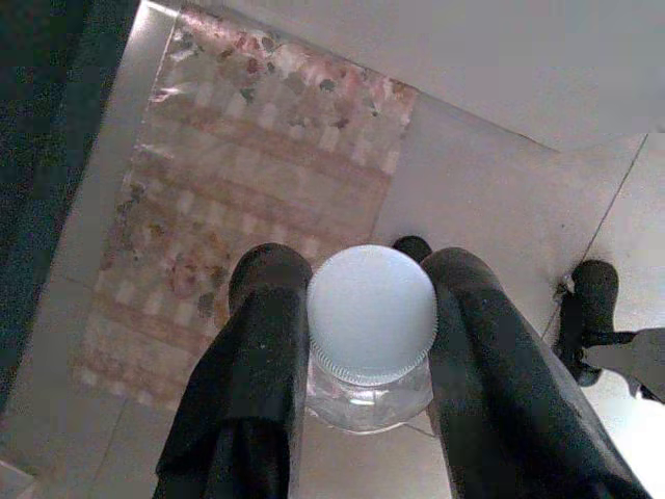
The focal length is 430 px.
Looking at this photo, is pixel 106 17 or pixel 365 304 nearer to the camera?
pixel 365 304

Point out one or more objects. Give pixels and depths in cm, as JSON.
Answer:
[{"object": "patterned rug", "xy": [239, 177], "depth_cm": 65.3}, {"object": "round white cap", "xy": [370, 313], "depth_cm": 8.4}]

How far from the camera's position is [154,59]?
0.640 meters

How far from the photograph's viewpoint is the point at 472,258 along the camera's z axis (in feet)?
0.300

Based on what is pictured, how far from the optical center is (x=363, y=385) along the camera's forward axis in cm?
8.7

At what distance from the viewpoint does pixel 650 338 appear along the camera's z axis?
1.728 feet

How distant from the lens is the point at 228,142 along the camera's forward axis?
0.649m

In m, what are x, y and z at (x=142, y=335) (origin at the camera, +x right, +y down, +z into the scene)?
(-0.314, 0.141, 0.686)

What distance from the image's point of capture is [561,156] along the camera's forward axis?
624 mm

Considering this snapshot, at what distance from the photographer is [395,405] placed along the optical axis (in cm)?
10.3

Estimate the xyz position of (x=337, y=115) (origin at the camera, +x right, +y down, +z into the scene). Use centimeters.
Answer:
(0.2, -19.9, 63.5)

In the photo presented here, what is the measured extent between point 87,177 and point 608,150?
2.607 feet

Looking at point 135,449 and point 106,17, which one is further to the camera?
point 135,449

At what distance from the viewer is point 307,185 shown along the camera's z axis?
649mm

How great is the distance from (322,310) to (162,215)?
2.111 feet

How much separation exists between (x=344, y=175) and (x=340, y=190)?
0.024 metres

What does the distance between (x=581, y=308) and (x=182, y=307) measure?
0.612 meters
